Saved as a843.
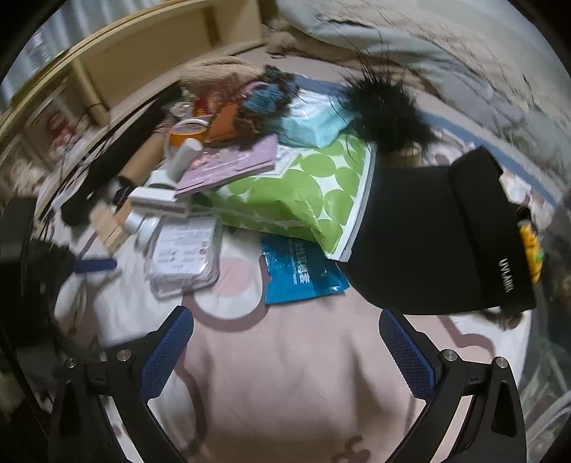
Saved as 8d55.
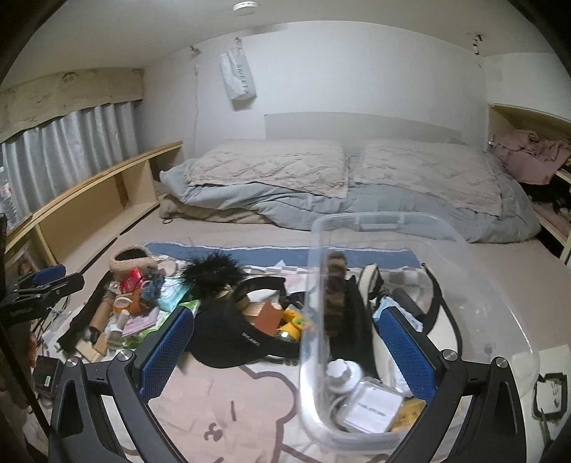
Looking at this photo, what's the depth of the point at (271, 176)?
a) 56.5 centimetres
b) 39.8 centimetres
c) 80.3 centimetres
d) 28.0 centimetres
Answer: c
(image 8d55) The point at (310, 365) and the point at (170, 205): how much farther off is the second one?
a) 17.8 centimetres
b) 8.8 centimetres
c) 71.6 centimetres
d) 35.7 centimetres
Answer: c
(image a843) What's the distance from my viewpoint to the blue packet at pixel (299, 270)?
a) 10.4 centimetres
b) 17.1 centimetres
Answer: b
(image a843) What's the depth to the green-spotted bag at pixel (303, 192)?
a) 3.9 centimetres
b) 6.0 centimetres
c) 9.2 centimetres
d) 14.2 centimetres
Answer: d
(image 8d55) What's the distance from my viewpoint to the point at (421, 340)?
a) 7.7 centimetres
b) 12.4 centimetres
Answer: a
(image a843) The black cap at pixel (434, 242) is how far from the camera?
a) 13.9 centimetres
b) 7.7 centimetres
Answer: a
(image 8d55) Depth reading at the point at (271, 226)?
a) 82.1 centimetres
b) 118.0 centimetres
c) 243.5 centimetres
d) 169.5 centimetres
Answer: a
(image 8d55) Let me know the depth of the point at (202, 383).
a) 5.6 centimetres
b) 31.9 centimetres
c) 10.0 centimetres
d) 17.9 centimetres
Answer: b
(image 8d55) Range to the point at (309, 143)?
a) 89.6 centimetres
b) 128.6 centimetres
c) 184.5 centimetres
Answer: a
